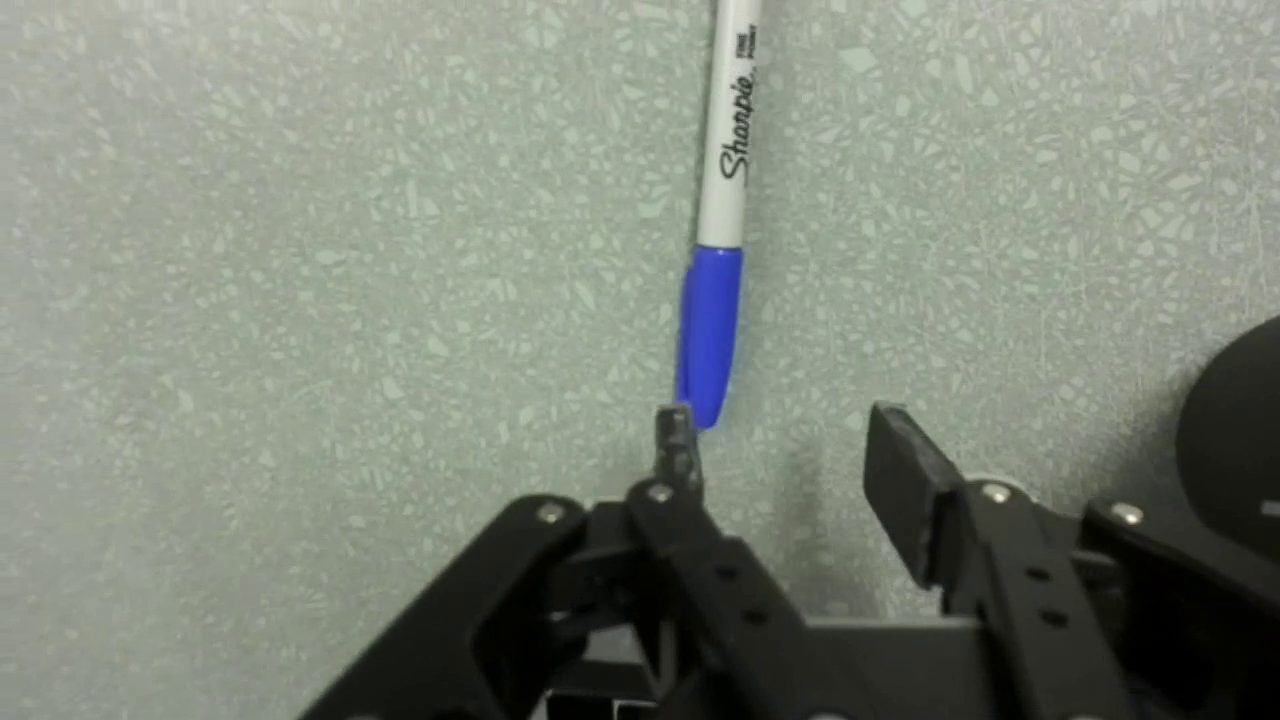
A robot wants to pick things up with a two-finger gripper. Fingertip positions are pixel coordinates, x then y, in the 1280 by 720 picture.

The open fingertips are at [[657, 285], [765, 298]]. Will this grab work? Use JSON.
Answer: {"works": true}

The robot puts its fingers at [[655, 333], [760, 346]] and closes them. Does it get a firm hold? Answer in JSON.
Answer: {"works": true}

